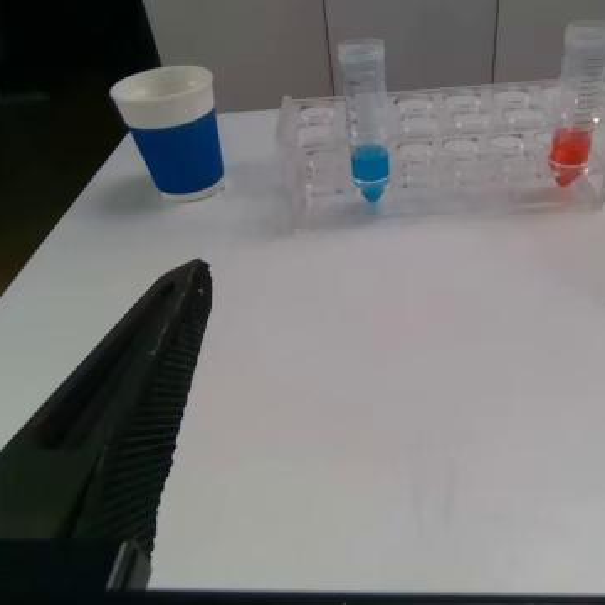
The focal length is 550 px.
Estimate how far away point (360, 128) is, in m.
0.384
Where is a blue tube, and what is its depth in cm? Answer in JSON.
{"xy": [365, 125], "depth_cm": 38.3}
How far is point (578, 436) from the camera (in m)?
0.261
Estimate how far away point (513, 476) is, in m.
0.247
